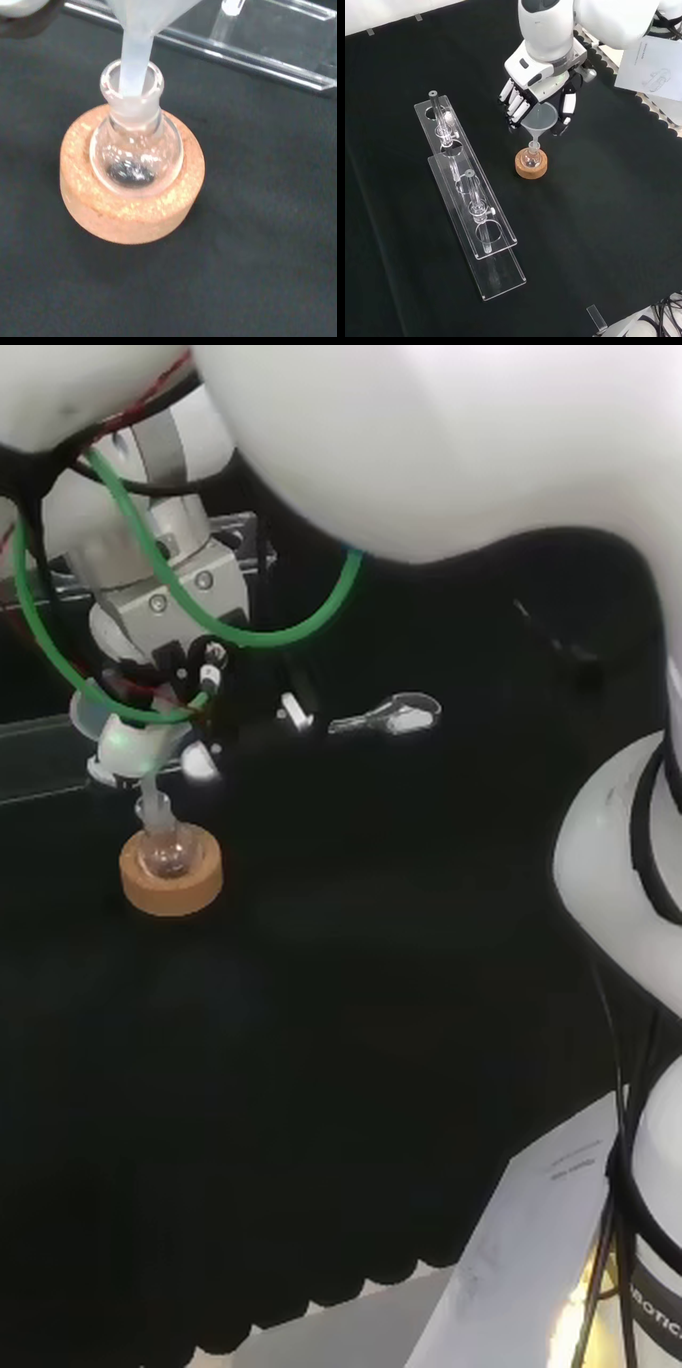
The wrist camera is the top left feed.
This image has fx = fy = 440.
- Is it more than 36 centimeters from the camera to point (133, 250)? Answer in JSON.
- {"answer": false}
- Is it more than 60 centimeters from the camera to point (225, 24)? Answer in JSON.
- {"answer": false}
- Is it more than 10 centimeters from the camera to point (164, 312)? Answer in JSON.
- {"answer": true}
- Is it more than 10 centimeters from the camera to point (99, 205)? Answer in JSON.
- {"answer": true}
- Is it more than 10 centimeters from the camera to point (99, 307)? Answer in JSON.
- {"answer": true}
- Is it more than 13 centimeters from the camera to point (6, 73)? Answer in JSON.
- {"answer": true}
